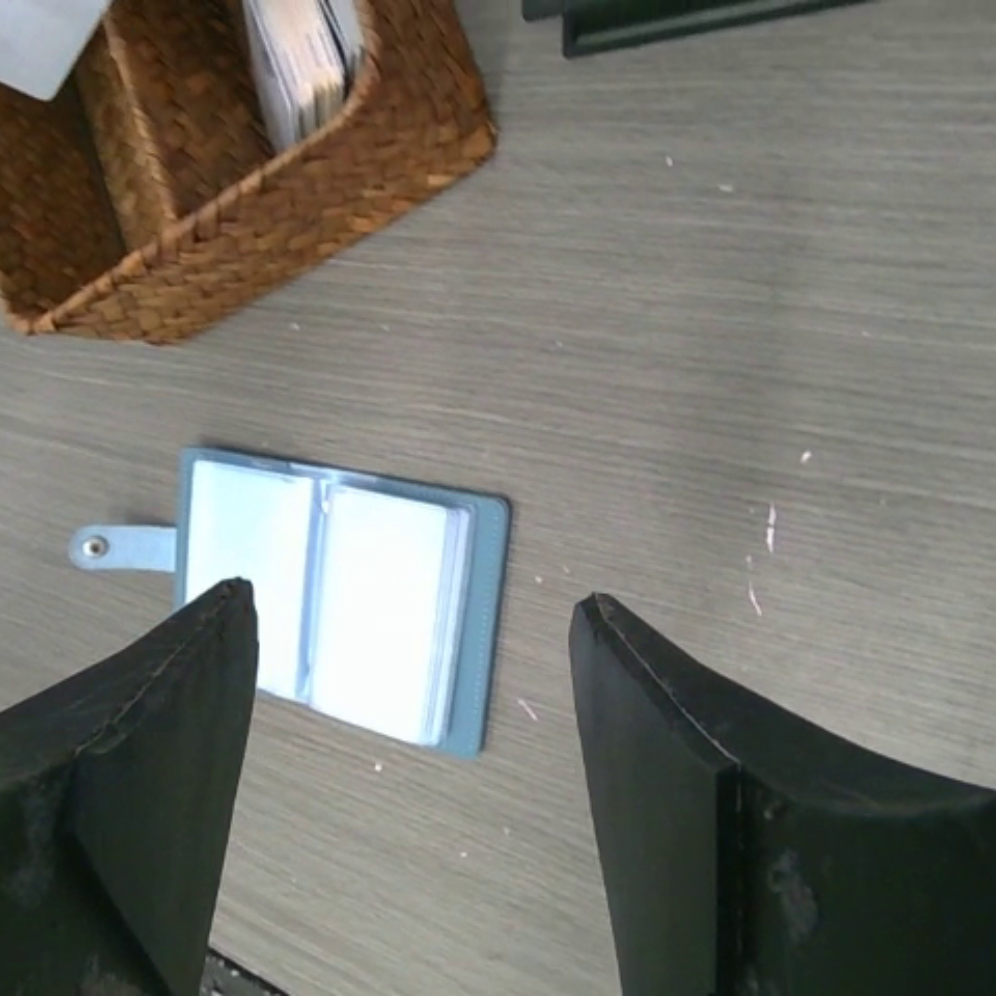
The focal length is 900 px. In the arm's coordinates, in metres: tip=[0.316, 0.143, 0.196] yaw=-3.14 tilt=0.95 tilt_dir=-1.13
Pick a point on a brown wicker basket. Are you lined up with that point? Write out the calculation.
Brown wicker basket: pixel (129, 264)
Going straight down, the gripper lands at: (689, 527)
Error right in the image ≈ -0.177 m
Error up in the image ≈ 0.090 m
Image right, in the arm's axes = (cos(yaw), sin(yaw)) = (cos(-3.14), sin(-3.14)) = (-1.000, -0.002)
Image up, in the arm's axes = (-sin(yaw), cos(yaw)) = (0.002, -1.000)
Move = error right · image right + error up · image up = -0.177 · (-1.000, -0.002) + 0.090 · (0.002, -1.000) = (0.177, -0.090) m
New position = tip + move = (0.316, 0.143) + (0.177, -0.090) = (0.493, 0.053) m
Length of the move = √(0.177² + (-0.090)²) = 0.199 m
Lined up (within 0.02 m)? 0.199 ≥ 0.02, so no
